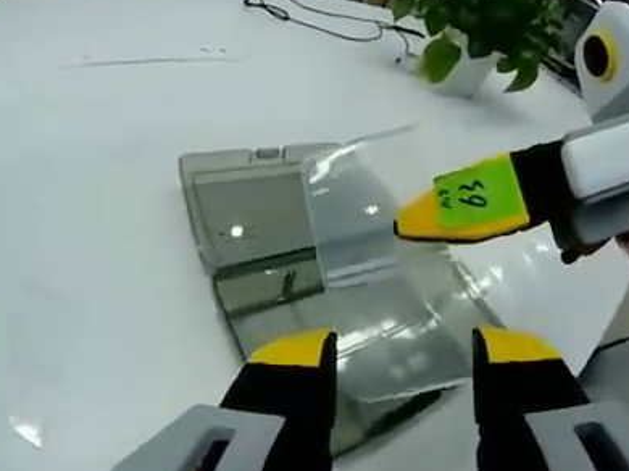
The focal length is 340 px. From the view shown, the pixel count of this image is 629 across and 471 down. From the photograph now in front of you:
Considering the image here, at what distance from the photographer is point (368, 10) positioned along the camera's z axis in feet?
3.093

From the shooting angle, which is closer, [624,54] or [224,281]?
[624,54]

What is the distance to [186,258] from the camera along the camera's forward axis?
23.8 cm

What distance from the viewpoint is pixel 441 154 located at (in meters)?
0.424

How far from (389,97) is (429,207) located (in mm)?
444

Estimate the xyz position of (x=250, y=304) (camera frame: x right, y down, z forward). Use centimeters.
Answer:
(-4.4, 4.6, 22.5)

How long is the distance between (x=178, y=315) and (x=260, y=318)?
56 mm

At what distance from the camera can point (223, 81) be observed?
1.330ft

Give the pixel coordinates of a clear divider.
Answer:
[352,208]

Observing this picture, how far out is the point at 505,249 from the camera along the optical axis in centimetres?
32.7

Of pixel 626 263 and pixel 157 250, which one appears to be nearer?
pixel 157 250

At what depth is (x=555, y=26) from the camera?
42.6cm

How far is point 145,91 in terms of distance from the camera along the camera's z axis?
1.148 feet

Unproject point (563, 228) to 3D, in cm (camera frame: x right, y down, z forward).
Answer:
(9.6, 0.0, 10.7)

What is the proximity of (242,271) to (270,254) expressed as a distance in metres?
0.030

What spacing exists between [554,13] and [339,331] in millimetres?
654

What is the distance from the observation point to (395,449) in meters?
0.181

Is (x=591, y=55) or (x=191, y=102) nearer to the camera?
(x=591, y=55)
